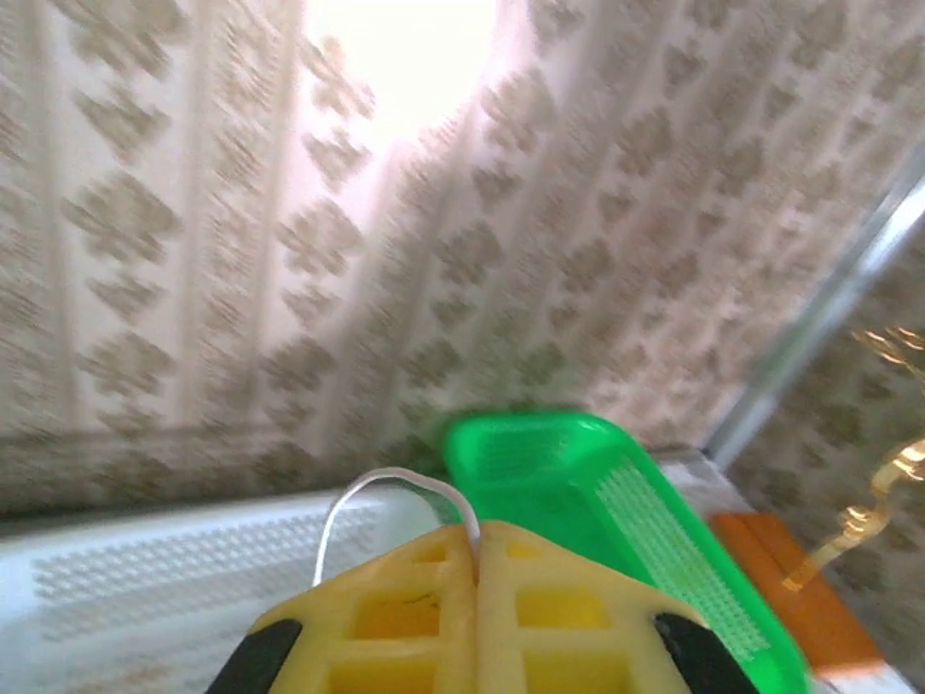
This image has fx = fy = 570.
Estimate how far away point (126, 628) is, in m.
0.44
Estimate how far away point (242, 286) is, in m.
0.47
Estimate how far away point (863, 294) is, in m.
0.77
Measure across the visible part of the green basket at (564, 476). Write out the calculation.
True size: about 36.1 cm
Opposite edges: (464, 419), (769, 609)
Apparent size = sqrt((769 - 464)^2 + (609 - 419)^2) = 359 px
